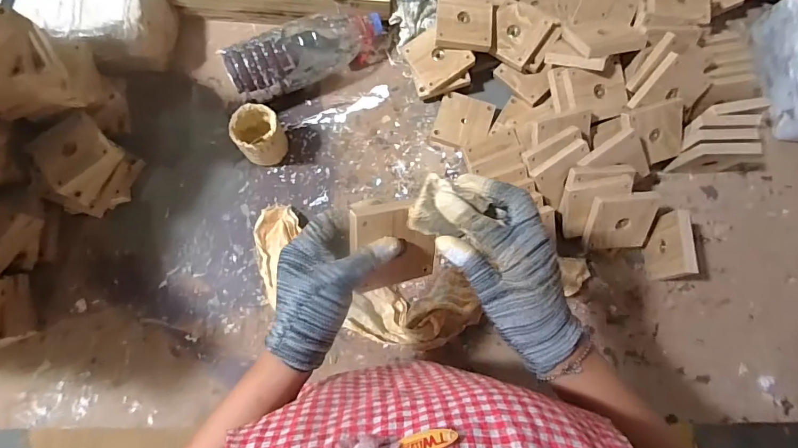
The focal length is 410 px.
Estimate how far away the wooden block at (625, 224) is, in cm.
55.7
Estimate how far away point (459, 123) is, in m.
0.628
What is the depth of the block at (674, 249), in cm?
55.8
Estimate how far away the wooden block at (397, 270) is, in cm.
38.0
